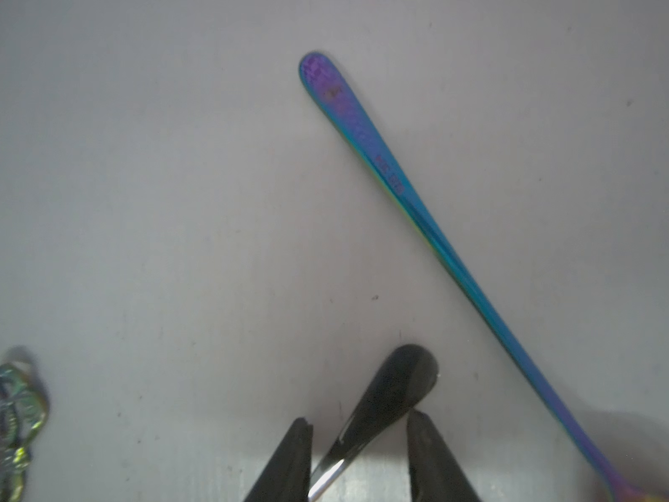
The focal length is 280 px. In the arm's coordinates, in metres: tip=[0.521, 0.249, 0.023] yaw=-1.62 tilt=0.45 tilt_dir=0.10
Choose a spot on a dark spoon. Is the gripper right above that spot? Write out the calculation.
Dark spoon: at (394, 383)
Spot straight below the gripper: (344, 413)
Offset right in the image ≈ 0.016 m
Offset up in the image ≈ 0.013 m
Image right, in the arm's axes = (cos(yaw), sin(yaw)) = (cos(-1.62), sin(-1.62)) = (-0.049, -0.999)
Image up, in the arm's axes = (-sin(yaw), cos(yaw)) = (0.999, -0.049)
Move = offset right × image right + offset up × image up = 0.016 × (-0.049, -0.999) + 0.013 × (0.999, -0.049) = (0.012, -0.017) m
Goal = tip + move = (0.521, 0.249) + (0.012, -0.017) = (0.533, 0.232) m
Length of the move = √(0.012² + (-0.017)²) = 0.021 m
Lined up (within 0.02 m)? 0.021 ≥ 0.02, so no
